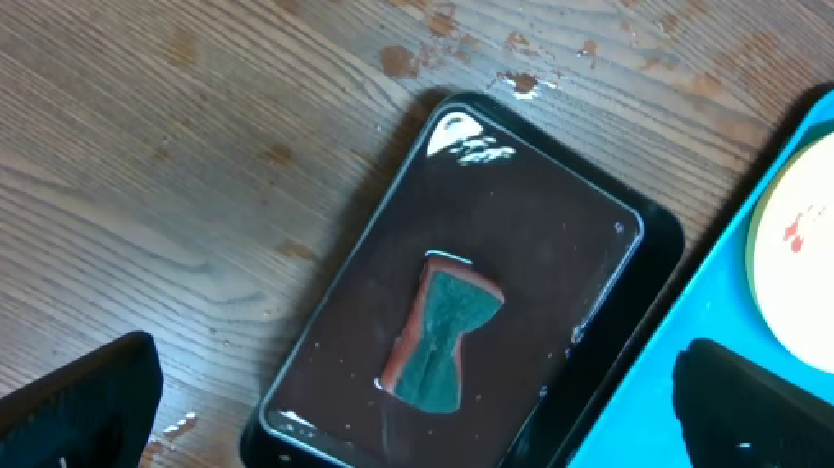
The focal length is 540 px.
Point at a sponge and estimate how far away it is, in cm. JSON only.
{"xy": [442, 334], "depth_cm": 34.2}
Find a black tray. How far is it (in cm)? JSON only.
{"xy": [549, 224], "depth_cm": 36.3}
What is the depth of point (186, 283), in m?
0.341
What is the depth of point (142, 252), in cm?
33.5
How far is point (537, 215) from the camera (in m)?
0.361
